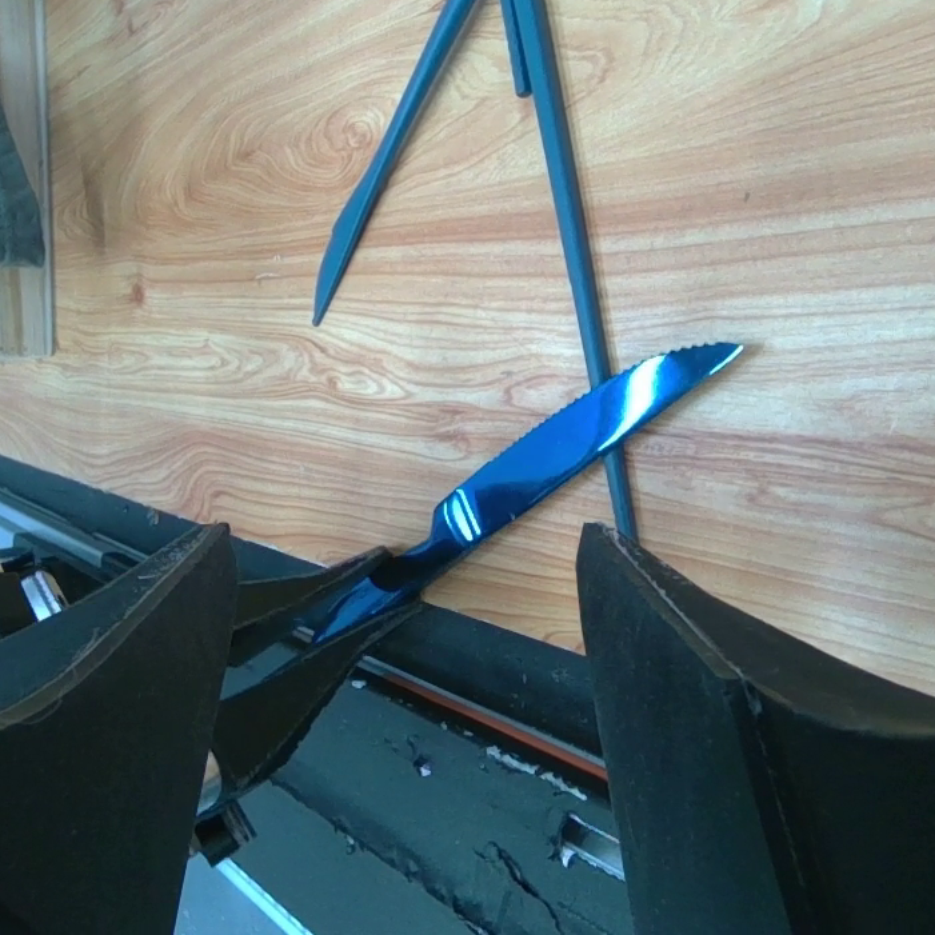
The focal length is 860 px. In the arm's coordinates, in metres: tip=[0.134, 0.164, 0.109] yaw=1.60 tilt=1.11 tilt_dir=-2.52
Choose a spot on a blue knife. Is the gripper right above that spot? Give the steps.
Blue knife: at (584, 430)
Going straight down, the gripper lands at: (711, 507)
Gap right in the picture ≈ -0.034 m
Gap up in the picture ≈ 0.020 m
Picture right, in the arm's axes = (cos(yaw), sin(yaw)) = (cos(1.60), sin(1.60)) = (-0.029, 1.000)
Picture up, in the arm's axes = (-sin(yaw), cos(yaw)) = (-1.000, -0.029)
Move = gap right * picture right + gap up * picture up = -0.034 * (-0.029, 1.000) + 0.020 * (-1.000, -0.029) = (-0.019, -0.035) m
Target = tip + move = (0.134, 0.164) + (-0.019, -0.035) = (0.115, 0.129) m
Distance to move = sqrt((-0.019)^2 + (-0.035)^2) = 0.040 m
Lined up (within 0.02 m)? 0.040 >= 0.02, so no
